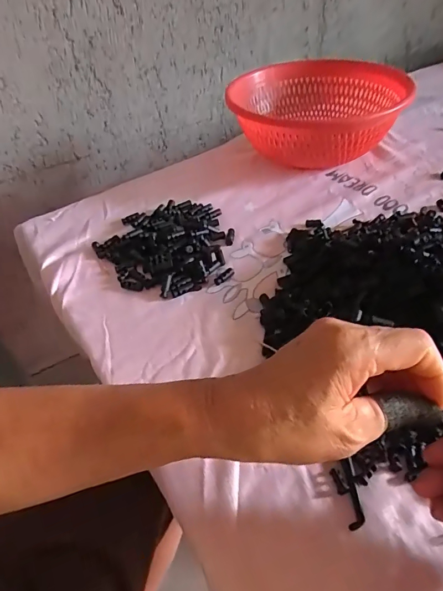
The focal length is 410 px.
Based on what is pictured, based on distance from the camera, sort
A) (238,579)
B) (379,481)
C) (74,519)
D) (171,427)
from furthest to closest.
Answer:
(74,519)
(379,481)
(238,579)
(171,427)

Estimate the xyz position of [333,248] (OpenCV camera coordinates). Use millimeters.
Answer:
(117, -50, 430)

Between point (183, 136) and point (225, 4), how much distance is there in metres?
0.254

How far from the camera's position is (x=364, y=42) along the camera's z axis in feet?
3.295

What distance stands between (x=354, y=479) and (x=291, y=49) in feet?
3.059

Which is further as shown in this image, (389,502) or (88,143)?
(88,143)

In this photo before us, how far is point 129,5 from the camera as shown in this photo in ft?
2.309

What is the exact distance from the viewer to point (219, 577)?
257 millimetres

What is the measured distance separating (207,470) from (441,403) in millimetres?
163

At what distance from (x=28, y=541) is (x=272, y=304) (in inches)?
12.40

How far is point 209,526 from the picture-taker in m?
0.276

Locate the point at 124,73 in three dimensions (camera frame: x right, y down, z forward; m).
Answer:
(-0.182, -0.415, 0.769)

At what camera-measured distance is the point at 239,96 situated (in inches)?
25.38

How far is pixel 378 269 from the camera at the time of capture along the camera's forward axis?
0.373m

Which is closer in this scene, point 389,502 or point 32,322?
point 389,502

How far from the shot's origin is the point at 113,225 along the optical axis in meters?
0.541

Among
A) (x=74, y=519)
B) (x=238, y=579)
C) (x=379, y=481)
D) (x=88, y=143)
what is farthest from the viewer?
(x=88, y=143)

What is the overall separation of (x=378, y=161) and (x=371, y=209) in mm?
132

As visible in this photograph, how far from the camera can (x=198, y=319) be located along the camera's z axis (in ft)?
1.346

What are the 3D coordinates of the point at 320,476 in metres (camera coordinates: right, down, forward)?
(0.071, 0.128, 0.291)

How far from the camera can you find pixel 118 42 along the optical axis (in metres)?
0.735

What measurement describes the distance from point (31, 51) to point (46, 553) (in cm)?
72.3

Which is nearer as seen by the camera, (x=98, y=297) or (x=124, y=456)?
(x=124, y=456)
